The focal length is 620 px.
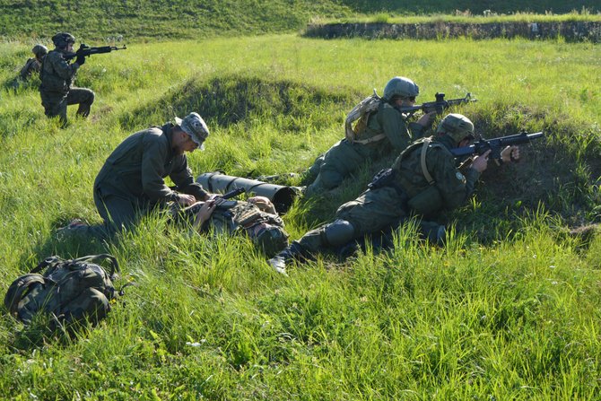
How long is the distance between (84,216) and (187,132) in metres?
1.72

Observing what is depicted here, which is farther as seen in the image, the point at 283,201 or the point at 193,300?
the point at 283,201

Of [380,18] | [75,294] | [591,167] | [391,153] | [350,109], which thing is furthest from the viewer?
[380,18]

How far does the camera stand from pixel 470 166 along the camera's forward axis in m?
6.24

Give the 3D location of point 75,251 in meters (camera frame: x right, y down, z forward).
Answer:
(-2.16, 0.49, 6.01)

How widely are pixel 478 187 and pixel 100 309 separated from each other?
4079mm

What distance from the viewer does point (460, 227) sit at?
618 cm

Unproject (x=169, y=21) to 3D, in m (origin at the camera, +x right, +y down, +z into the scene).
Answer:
(-6.54, -8.99, 31.33)

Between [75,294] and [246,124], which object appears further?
[246,124]

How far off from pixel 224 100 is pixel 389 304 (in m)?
7.68

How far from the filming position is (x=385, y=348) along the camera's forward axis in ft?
12.8

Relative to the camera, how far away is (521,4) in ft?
106

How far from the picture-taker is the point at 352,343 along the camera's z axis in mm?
3957

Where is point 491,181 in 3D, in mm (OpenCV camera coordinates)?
(2051, -203, 6723)

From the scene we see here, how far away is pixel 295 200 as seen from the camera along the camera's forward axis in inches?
286

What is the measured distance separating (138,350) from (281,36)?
82.0 feet

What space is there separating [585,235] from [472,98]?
2932 mm

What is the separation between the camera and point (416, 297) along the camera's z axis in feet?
14.5

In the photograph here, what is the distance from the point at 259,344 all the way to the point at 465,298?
145 cm

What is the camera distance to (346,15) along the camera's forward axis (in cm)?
3300

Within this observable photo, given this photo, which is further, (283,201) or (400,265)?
(283,201)

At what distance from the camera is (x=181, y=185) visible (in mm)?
7105

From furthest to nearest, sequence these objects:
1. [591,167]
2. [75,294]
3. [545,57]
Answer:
[545,57] → [591,167] → [75,294]
